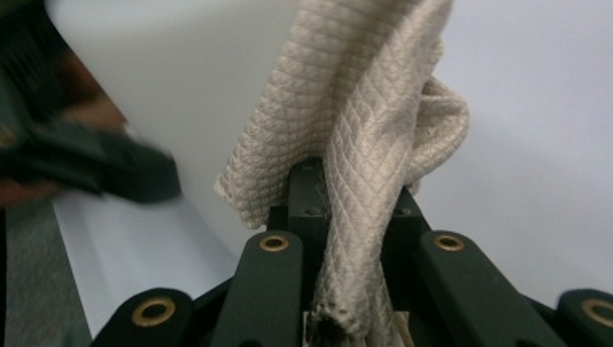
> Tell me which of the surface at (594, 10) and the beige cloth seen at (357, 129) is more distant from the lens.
the surface at (594, 10)
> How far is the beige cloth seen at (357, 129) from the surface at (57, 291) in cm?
129.7 centimeters
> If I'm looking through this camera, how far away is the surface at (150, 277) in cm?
17.8 centimeters
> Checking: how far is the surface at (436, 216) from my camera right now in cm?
16.0 centimeters
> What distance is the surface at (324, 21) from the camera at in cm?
7.5 centimeters
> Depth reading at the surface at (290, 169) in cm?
9.7 centimeters
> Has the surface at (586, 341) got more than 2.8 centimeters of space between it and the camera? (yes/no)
yes
